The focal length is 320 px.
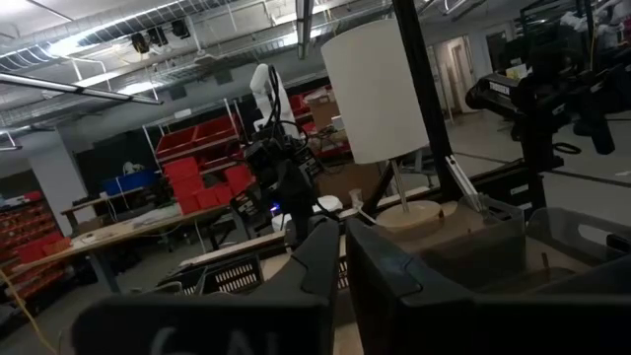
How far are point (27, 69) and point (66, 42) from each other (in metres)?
0.836

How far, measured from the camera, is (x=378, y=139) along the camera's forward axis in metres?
0.609

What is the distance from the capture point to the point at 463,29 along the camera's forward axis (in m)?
4.546

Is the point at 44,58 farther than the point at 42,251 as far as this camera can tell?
Yes

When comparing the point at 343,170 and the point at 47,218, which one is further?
the point at 47,218

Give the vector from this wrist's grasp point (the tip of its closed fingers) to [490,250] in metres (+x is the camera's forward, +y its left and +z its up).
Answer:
(0.354, -0.242, -0.084)

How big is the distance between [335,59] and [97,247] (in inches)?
92.25

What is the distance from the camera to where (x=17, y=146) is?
4301mm

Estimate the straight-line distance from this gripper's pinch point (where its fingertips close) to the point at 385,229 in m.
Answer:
0.580

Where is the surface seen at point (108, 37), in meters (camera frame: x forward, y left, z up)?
(3.285, 2.175, 1.484)

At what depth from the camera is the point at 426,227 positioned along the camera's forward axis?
2.083ft

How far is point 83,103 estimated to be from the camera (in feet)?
14.115

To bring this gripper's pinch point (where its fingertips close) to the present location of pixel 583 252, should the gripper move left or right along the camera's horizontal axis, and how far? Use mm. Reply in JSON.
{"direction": "right", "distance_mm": 341}

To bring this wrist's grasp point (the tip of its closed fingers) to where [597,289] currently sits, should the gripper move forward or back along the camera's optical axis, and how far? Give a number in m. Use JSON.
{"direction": "forward", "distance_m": 0.185}

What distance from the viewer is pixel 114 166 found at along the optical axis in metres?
4.423

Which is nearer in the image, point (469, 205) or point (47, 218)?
point (469, 205)

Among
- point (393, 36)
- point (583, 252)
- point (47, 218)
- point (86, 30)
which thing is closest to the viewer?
point (583, 252)

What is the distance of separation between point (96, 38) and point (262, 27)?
185.5 cm

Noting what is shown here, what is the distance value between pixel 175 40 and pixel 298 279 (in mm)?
4665

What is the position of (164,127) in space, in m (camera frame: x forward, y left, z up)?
(4.562, 2.208, 0.760)

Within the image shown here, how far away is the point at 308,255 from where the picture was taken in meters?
0.075

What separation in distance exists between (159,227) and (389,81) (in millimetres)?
2029

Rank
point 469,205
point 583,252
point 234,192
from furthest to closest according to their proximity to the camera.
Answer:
point 234,192, point 469,205, point 583,252

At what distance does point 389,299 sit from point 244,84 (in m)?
4.945

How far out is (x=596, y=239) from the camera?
400mm

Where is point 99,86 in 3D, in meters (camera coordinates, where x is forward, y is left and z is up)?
(4.239, 2.937, 1.266)

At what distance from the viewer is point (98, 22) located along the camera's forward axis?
10.139 ft
